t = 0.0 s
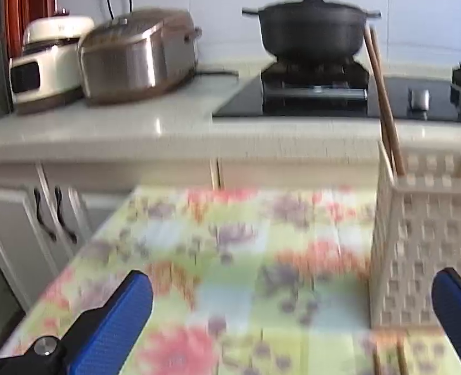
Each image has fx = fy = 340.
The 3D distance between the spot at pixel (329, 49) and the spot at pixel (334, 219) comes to 0.364 m.
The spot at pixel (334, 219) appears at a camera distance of 0.432 m.
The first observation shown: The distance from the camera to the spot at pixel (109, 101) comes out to 0.754 m.
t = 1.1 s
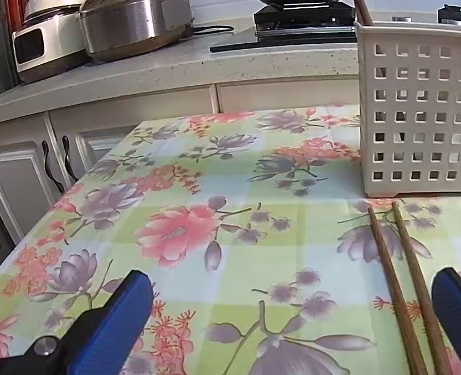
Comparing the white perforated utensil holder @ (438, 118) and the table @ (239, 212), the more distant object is the table.
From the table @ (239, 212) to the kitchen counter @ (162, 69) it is 0.334 m.
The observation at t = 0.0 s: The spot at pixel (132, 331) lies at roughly 0.101 m from the camera.
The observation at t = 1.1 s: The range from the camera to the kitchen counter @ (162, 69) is 0.530 m.
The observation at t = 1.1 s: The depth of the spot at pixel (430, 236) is 0.228 m.
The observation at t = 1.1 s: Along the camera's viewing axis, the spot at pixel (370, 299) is 0.194 m out.
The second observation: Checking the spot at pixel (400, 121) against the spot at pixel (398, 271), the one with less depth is the spot at pixel (398, 271).
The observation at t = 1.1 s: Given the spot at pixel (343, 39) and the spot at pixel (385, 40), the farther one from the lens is the spot at pixel (343, 39).
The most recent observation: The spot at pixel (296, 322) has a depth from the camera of 0.193 m.
